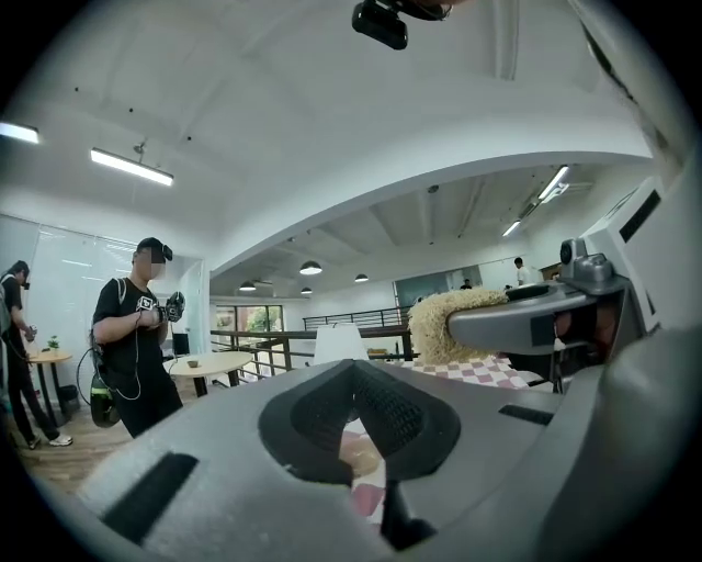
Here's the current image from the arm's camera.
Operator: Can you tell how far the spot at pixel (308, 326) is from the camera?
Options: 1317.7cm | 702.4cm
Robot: 702.4cm
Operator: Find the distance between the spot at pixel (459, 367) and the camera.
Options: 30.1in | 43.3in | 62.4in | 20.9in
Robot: 30.1in
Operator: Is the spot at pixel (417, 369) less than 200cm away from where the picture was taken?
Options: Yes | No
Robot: Yes
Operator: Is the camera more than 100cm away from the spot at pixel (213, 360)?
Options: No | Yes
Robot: Yes
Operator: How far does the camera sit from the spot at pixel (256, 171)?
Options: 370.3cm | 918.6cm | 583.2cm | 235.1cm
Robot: 235.1cm
